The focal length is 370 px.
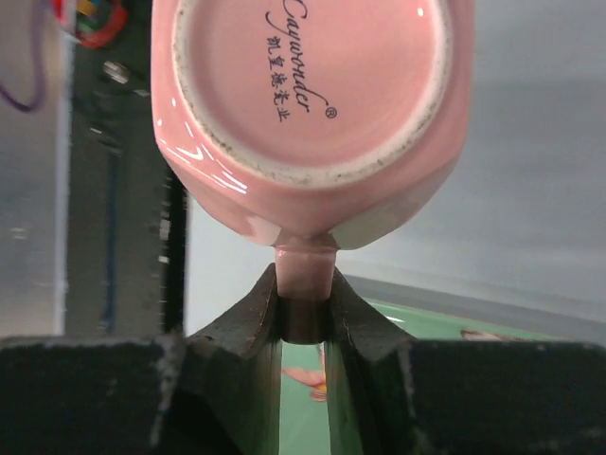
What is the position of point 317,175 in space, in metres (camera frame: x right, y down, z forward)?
(0.002, -0.010, 0.068)

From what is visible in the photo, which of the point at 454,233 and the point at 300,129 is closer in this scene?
the point at 300,129

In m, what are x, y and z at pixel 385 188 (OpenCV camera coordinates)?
(0.015, -0.008, 0.072)

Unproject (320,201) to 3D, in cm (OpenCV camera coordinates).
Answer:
(0.3, -0.5, 7.1)

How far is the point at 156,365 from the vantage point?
3.3 centimetres

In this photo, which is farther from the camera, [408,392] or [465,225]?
[465,225]

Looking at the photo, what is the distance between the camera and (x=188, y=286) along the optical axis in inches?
11.37

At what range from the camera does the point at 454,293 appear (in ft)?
0.69

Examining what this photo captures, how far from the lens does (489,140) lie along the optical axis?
0.661 ft

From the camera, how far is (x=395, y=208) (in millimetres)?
81

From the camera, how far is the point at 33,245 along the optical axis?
1.174 feet

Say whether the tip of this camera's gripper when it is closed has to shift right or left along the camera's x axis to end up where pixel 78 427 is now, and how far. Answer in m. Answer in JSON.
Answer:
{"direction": "left", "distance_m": 0.018}

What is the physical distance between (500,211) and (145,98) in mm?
268

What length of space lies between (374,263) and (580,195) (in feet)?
0.37

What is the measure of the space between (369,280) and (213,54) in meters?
0.18

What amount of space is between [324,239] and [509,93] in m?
0.17

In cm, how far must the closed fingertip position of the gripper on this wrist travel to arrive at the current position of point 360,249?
9.0

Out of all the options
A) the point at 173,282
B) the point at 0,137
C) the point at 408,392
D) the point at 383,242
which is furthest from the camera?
the point at 0,137

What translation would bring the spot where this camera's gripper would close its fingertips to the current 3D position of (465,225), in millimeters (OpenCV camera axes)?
(90, -19, 58)

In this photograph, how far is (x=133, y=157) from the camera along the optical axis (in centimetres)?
30.1

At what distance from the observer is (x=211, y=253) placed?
0.28m

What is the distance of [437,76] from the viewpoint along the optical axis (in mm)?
69

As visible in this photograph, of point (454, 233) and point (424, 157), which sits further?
point (454, 233)

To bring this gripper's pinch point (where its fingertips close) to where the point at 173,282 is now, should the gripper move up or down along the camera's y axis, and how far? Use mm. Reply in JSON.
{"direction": "down", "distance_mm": 26}

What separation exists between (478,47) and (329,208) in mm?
186

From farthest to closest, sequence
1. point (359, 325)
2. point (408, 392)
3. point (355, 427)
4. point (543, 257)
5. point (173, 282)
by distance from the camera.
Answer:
point (173, 282)
point (543, 257)
point (359, 325)
point (355, 427)
point (408, 392)

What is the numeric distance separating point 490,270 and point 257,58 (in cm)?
18.3
